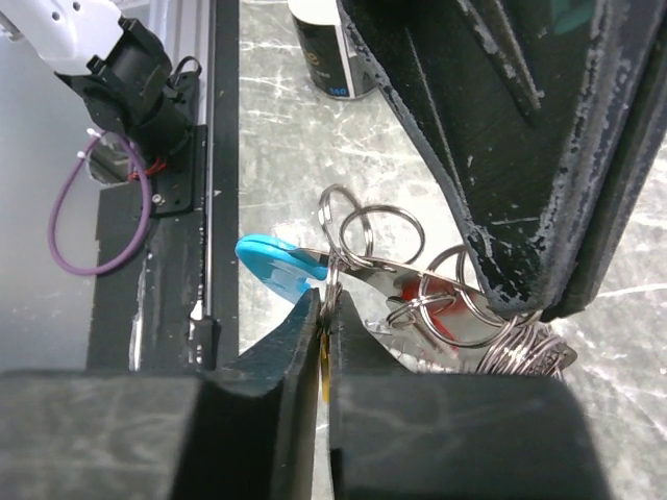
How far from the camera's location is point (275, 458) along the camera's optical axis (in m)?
0.061

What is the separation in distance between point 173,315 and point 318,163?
221mm

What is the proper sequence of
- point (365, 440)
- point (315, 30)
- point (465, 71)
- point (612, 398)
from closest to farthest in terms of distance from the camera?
point (365, 440)
point (465, 71)
point (612, 398)
point (315, 30)

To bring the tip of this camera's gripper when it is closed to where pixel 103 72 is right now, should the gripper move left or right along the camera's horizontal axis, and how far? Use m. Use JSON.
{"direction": "left", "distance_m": 0.194}

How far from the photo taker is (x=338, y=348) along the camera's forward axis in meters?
0.092

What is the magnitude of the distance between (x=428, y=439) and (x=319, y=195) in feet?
1.364

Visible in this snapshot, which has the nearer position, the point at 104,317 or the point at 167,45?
the point at 104,317

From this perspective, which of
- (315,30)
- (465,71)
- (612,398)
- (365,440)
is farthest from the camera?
(315,30)

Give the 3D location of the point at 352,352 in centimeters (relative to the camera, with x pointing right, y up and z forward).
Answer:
(0.3, -2.3, 8.9)

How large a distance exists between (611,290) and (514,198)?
36.0 cm

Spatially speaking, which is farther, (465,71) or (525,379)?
(465,71)

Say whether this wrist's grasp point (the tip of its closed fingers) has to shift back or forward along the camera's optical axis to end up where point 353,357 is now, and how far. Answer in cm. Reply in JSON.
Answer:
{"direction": "back", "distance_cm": 6.3}

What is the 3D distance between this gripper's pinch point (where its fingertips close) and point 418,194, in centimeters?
29.6

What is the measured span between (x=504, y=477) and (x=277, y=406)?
37mm

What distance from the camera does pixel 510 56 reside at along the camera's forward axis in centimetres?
6.9

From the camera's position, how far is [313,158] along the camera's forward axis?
45.8 centimetres

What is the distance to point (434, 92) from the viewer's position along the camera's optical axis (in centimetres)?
8.8

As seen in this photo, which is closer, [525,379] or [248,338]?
[525,379]

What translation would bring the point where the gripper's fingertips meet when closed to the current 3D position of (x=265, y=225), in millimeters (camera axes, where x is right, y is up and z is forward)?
(-75, 42, 286)

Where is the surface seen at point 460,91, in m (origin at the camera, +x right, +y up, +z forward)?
(0.024, 0.031, 0.082)

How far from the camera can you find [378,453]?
3.0 centimetres

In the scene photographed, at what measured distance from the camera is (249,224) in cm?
43.9

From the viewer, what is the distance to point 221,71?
534 mm

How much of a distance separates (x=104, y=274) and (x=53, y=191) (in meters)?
0.145

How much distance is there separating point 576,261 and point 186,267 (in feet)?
1.353

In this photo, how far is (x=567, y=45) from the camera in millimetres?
61

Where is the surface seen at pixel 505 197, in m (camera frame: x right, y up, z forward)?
(0.030, 0.009, 0.075)
